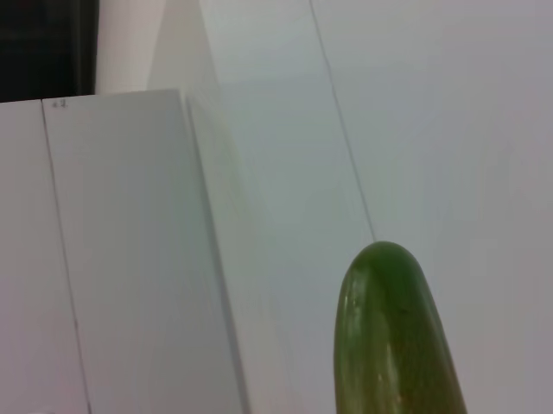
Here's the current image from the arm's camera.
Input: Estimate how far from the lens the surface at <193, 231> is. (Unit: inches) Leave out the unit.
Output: 46.4
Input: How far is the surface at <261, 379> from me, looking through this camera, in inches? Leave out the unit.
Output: 41.4
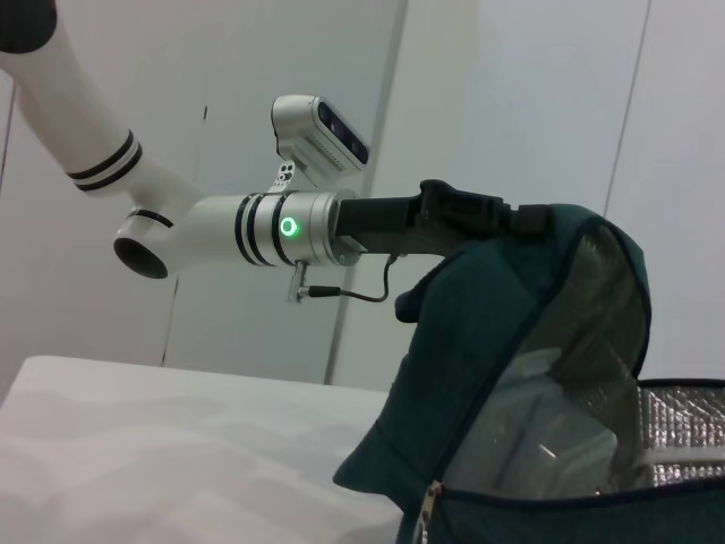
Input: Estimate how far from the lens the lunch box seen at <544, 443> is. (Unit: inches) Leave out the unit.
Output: 17.2
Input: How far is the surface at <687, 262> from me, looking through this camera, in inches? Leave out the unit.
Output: 25.1
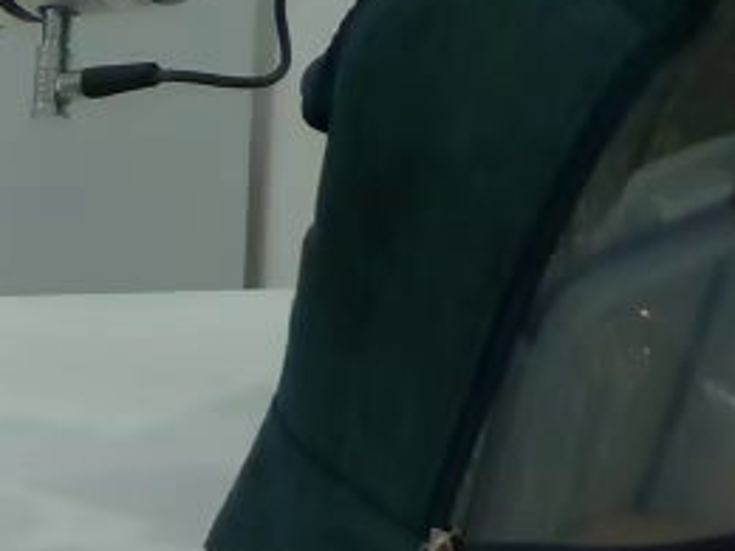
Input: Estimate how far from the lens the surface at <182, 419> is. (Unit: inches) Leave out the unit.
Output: 27.0
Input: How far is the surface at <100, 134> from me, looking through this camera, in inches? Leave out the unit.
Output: 55.4
